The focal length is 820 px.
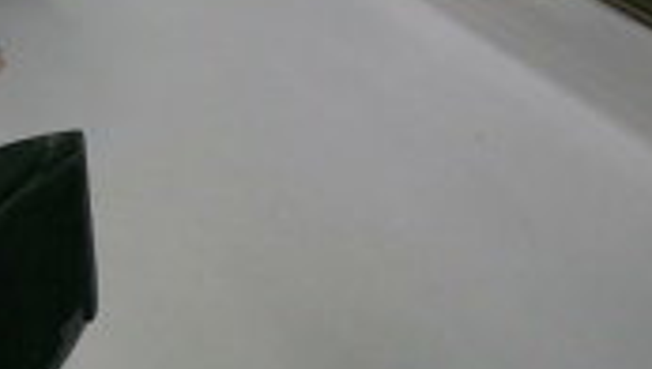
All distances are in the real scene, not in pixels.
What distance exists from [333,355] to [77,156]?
113 mm

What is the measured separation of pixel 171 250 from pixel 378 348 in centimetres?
6.1

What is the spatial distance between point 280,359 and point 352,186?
49 mm

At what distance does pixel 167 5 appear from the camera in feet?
0.92

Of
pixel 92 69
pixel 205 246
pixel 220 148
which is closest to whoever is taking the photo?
pixel 205 246

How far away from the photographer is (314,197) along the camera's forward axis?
216 millimetres

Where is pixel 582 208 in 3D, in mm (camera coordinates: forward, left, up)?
(197, -63, -6)

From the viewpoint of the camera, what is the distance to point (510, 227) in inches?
7.78

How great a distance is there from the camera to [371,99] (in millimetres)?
234

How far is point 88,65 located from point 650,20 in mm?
175

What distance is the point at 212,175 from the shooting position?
22.7 cm

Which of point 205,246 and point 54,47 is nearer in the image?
point 205,246

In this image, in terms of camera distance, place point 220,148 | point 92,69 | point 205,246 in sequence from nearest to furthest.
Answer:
point 205,246, point 220,148, point 92,69

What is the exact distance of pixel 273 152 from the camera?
0.23m

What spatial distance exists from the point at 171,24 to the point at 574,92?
0.439ft

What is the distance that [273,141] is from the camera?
0.757 feet

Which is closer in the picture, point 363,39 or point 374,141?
point 374,141

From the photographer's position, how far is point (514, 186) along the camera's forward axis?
205mm

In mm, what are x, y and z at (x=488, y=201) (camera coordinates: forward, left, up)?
(204, -41, -4)

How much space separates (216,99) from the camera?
246 millimetres

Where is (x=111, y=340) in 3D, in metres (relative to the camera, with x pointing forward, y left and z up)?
(0.201, 0.050, -0.036)

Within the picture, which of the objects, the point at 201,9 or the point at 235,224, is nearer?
the point at 235,224

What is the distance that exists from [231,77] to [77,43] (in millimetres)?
61
